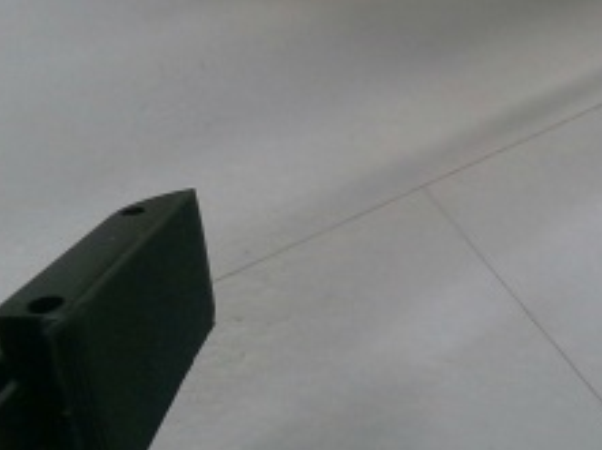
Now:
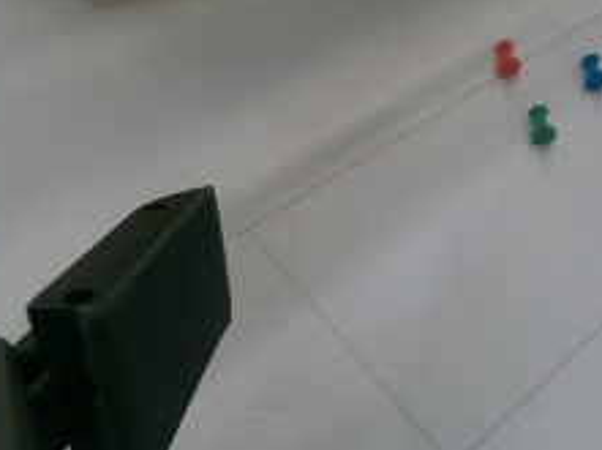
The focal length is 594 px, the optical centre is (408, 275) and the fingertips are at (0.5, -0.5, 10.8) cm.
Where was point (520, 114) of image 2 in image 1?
out of view
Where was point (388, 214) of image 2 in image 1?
[562, 188]
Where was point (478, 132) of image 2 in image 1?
out of view
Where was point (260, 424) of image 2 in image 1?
[435, 377]
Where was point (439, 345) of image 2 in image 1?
out of view
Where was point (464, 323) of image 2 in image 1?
out of view
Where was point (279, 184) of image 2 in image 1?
[452, 148]
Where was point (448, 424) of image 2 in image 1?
out of view
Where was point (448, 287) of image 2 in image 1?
out of view
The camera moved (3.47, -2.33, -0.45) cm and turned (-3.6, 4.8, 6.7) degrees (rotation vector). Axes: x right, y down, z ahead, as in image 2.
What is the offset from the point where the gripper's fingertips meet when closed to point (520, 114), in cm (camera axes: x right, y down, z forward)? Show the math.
In image 1: out of view, so can't triangulate
Depth by eye ≈ 21.4 cm
Right of the camera = (x - centre x) · depth / focal length = (520 - 408) · 21.4 / 594 = 4.0 cm
Down from the camera = (y - centre y) · depth / focal length = (114 - 275) · 21.4 / 594 = -5.8 cm
Offset = (right, down, depth) - fingertips = (4.0, -5.8, 21.4) - (0.5, -0.5, 10.8) = (3.5, -5.3, 10.6) cm
Between the fingers? no
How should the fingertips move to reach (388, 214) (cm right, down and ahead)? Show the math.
In image 1: (562, 188)
Lens distortion: small
Without the rotation = (562, 188) rotated by (3.6, -4.8, -6.7) degrees = (498, 137)
Shift in x = 498 - 388 = 110 px
Pixels from centre = 498 - 408 = 90 px
Depth = (focal length · move right - pixels from centre · move ahead) / shift = (594 · 3.47 - 90 · (-0.45)) / 110 = (2061.18 - (-40.5)) / 110 = 2101.68 / 110 = 19.1 cm
Right of the camera = (x - centre x) · depth / focal length = (388 - 408) · 19.1 / 594 = -0.6 cm
Down from the camera = (y - centre y) · depth / focal length = (214 - 275) · 19.1 / 594 = -2.0 cm
Offset = (right, down, depth) - fingertips = (-0.6, -2.0, 19.1) - (0.5, -0.5, 10.8) = (-1.1, -1.5, 8.3) cm
Between the fingers? no
